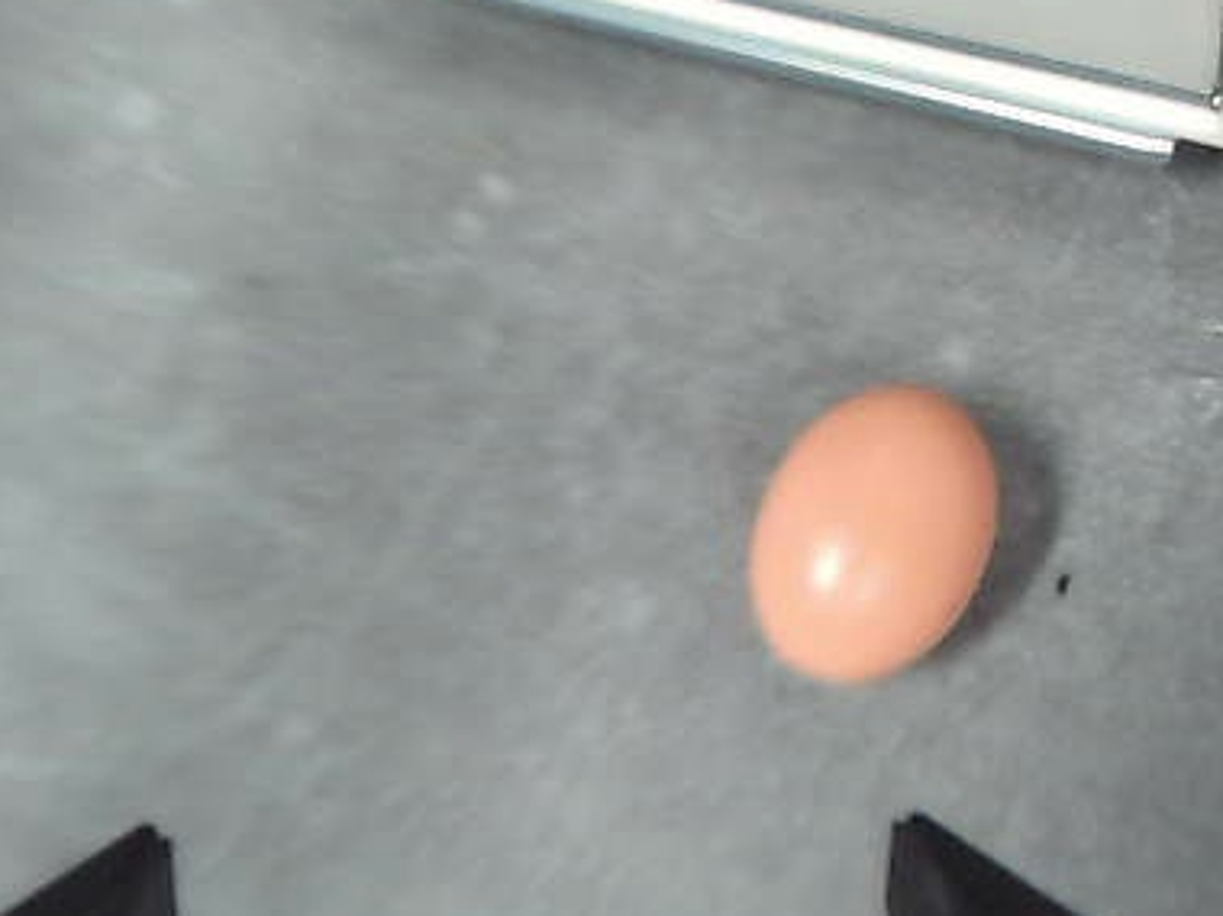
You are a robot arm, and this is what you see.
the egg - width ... 4.4 cm
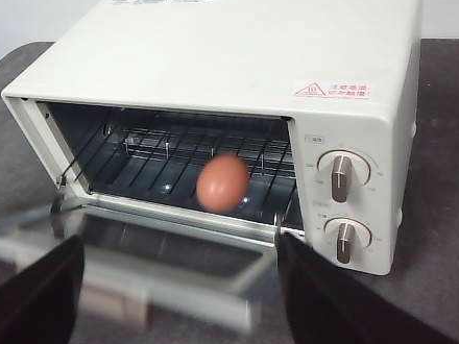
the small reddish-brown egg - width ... 5.0 cm
